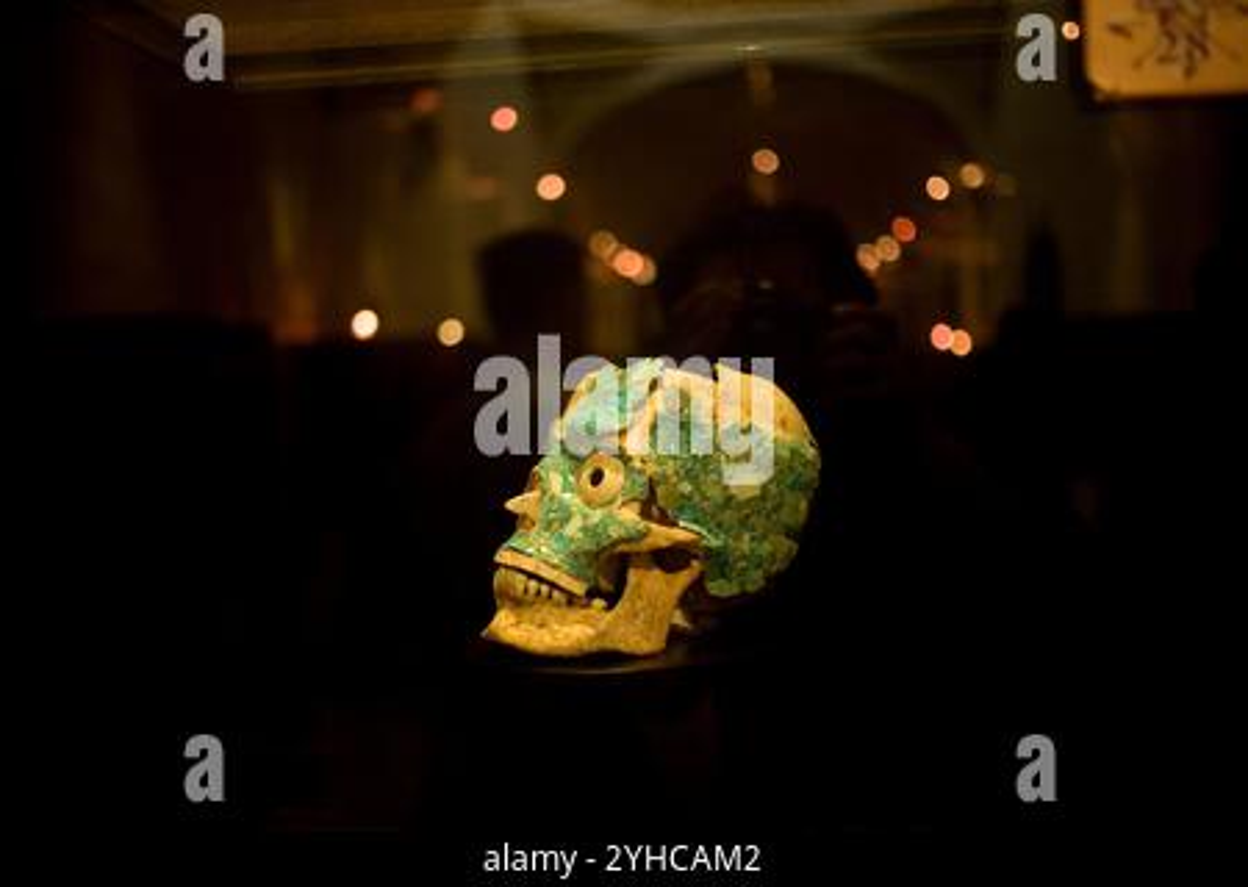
[INFO] breadth of the human skull seen at [653, 508]: 0.15 metres
[INFO] the human skull seen at [653, 508] span: 0.23 metres
[INFO] the human skull seen at [653, 508] range from camera: 1.25 metres
